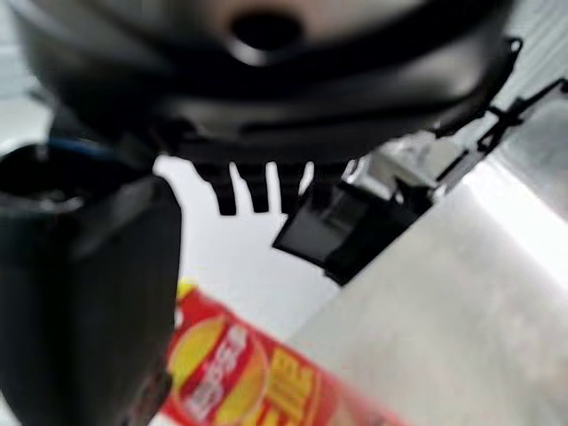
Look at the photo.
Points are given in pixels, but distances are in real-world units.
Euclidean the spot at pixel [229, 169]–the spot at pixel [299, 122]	5.8 cm
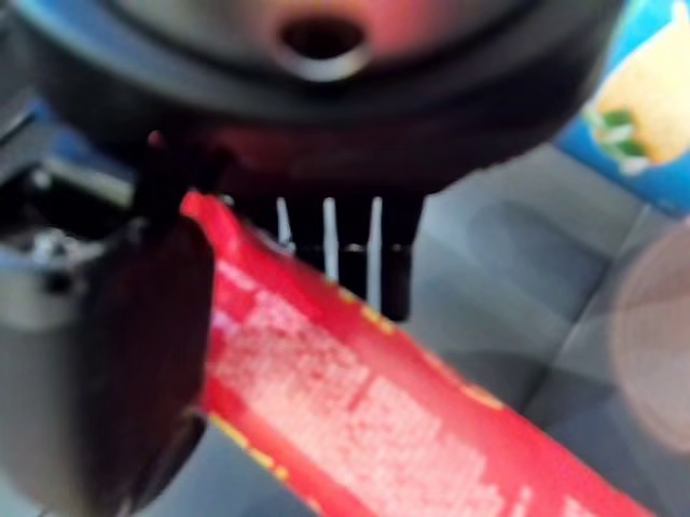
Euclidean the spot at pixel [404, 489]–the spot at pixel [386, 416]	2.0 cm
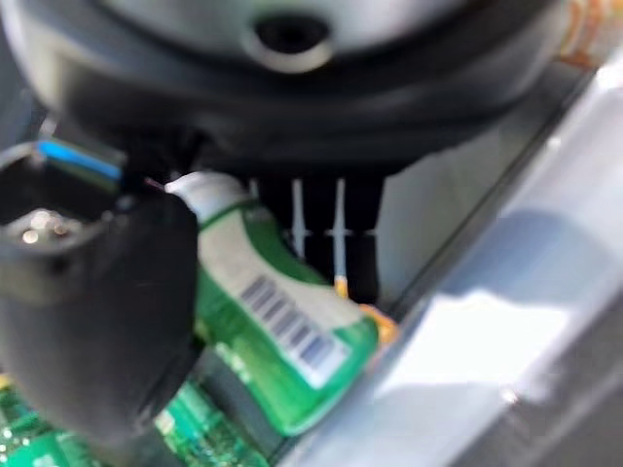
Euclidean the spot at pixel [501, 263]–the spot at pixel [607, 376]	3.6 cm
